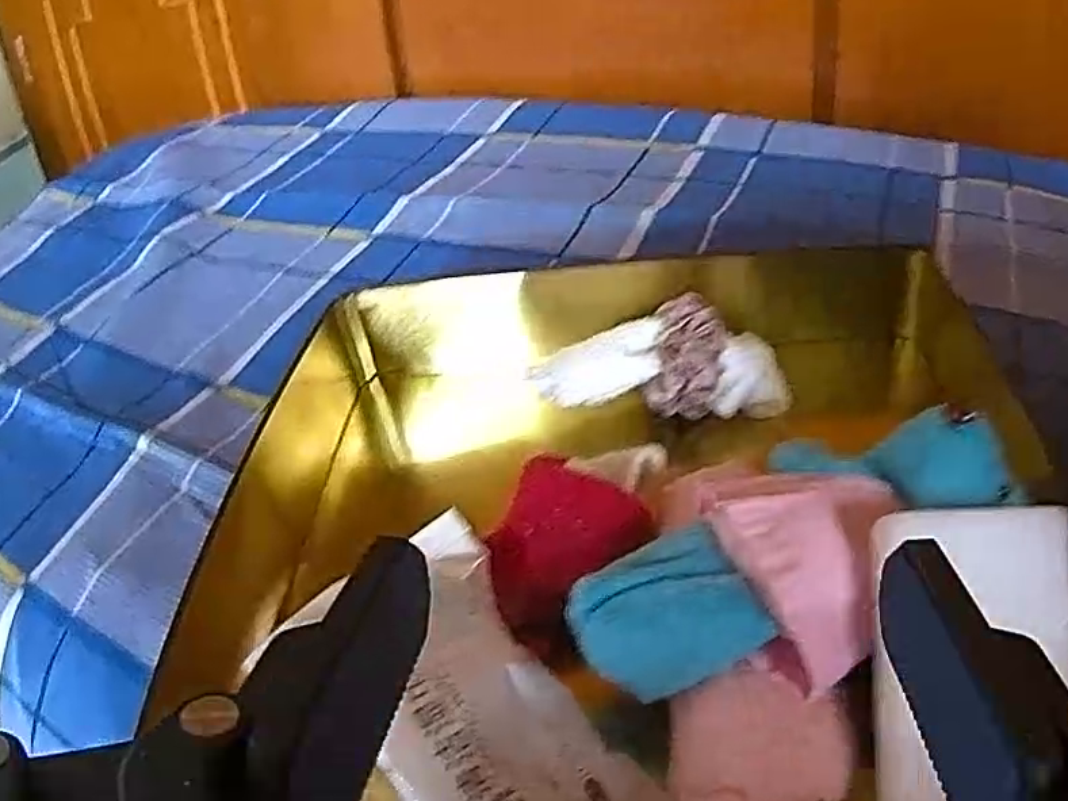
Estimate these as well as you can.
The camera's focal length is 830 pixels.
Q1. To get the gold tray @ x=389, y=332 over to the red cloth @ x=558, y=535, would it have to go right or left in the image?
A1. right

Q2. Considering only width, is the teal cloth @ x=673, y=623 narrow enough to pass between fingers opened to 3 centimeters?
A2. nope

Q3. In the image, does the plastic packet appear up or down from the teal cloth @ x=673, y=623?
A3. down

